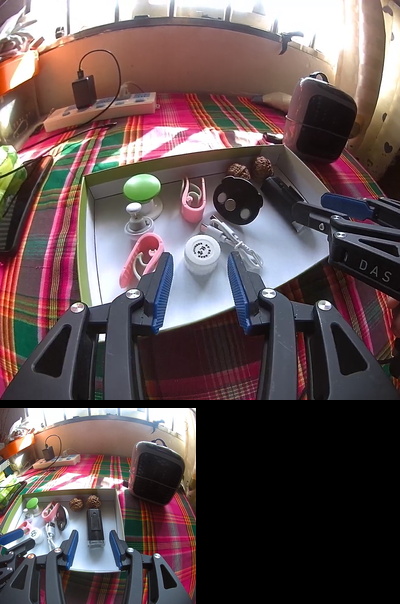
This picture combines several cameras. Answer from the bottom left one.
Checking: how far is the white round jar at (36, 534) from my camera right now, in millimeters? 133 mm.
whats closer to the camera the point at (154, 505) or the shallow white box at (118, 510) The shallow white box at (118, 510).
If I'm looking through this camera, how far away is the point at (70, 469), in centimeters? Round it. 32 cm.
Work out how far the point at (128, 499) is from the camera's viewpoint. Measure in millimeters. 210 mm.
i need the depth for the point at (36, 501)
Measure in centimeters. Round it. 17 cm.
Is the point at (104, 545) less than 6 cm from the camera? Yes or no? No.
